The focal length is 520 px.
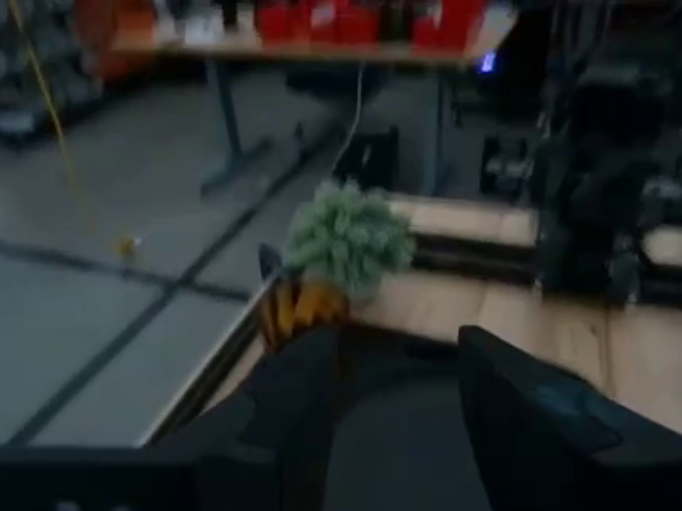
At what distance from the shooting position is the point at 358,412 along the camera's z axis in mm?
485

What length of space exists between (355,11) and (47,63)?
259.6 cm

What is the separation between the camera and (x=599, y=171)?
0.386 metres

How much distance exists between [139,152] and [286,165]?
3.302 feet

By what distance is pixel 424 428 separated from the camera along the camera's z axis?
0.476 metres

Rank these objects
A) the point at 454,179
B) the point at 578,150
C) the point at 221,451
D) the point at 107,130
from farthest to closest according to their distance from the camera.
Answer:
the point at 107,130 > the point at 454,179 > the point at 578,150 > the point at 221,451

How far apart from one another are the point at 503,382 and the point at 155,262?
233.8cm

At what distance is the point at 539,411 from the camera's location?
0.229 feet

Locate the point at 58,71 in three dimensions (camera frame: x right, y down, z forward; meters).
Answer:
(-1.936, -1.264, 3.611)

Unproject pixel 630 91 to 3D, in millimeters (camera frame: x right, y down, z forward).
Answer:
(217, -123, 379)

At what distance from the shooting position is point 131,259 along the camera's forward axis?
90.79 inches

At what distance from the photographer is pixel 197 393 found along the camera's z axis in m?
0.529

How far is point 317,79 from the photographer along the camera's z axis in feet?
8.915

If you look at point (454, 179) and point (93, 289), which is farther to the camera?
point (454, 179)

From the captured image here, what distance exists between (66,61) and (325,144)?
198.9 centimetres

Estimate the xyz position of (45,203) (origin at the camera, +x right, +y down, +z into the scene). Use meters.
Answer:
(-1.571, -0.276, 2.800)

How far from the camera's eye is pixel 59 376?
5.767 ft

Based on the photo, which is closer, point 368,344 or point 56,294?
point 368,344

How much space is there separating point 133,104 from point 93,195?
1480 millimetres

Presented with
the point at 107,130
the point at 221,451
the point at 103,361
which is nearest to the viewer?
the point at 221,451

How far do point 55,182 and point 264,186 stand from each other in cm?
124.2

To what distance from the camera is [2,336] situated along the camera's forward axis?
6.413 ft

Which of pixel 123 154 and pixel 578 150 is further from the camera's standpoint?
pixel 123 154
